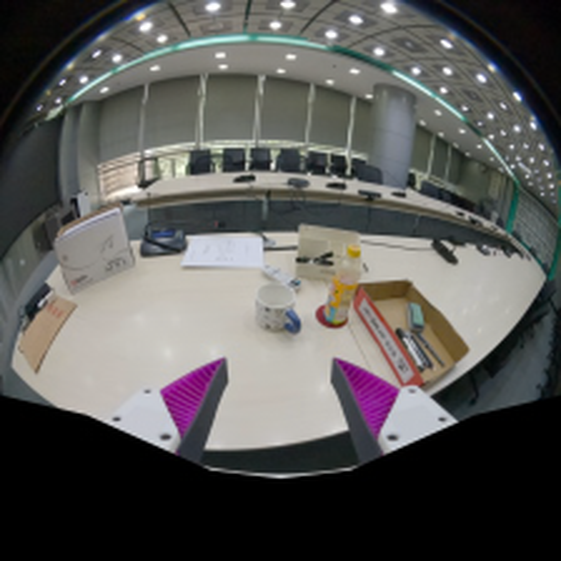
From the camera, how far is pixel <251, 331>? I need it in centimeters. Tell me briefly. -> About 51.8 centimeters.
What's farther from the viewpoint: pixel <261, 454> or pixel <271, 169>? Tell me briefly. -> Pixel <271, 169> is deeper.
Is pixel <329, 354> less than 30 centimeters from the camera? -> No.
what depth is pixel <249, 354> at
I need it in centimeters. Tell me briefly. -> I'd say 46.6 centimeters.
For pixel <424, 176> and pixel <339, 226>, whose distance to the camera is larger? Tell me briefly. -> Looks like pixel <424, 176>.
How far from pixel <251, 331> is pixel <261, 454>? I need it in centimeters. Tell me briefly. -> Estimated: 108.6 centimeters.
